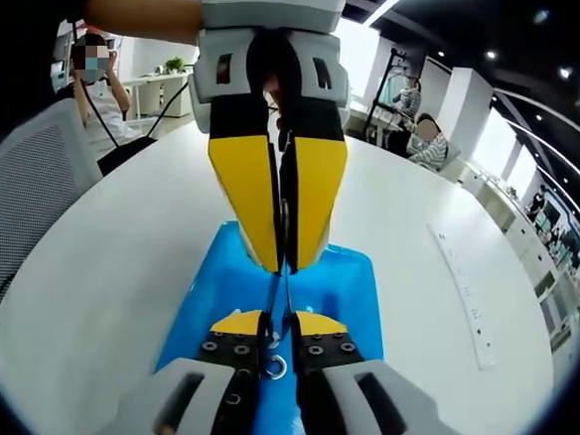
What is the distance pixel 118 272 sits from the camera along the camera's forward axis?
14.1cm

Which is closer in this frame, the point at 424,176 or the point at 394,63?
the point at 424,176

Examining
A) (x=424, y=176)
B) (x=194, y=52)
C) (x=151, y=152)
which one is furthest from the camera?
(x=194, y=52)

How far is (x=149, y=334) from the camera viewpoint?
0.12 metres

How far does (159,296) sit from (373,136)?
241.3cm

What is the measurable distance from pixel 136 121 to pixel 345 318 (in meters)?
1.23

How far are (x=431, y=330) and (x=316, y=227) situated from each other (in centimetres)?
21.9

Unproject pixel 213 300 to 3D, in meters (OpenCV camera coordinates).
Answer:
(-0.060, 0.065, 0.147)

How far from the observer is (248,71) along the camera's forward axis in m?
0.08

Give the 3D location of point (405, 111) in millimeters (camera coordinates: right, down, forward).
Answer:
(1121, -1008, 1607)

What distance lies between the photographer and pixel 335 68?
0.284 ft

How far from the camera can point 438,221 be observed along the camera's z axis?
375 mm

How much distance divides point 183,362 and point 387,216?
349 mm

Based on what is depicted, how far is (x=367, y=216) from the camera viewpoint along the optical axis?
314 mm

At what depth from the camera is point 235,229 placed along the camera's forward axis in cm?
15.5

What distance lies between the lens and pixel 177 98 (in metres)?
2.55

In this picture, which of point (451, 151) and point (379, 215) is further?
point (451, 151)

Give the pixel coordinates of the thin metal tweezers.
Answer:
(287, 293)
